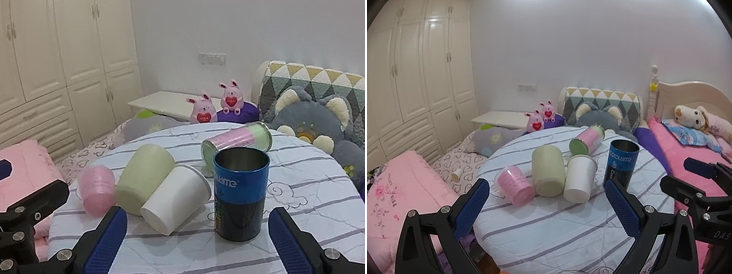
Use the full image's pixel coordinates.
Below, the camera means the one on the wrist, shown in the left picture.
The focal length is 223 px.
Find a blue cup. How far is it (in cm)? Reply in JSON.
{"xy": [241, 193], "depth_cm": 23.4}
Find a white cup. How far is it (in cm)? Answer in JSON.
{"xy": [175, 199], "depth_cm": 28.3}
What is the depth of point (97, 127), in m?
1.97
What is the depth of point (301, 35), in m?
1.01
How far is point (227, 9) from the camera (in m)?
1.22
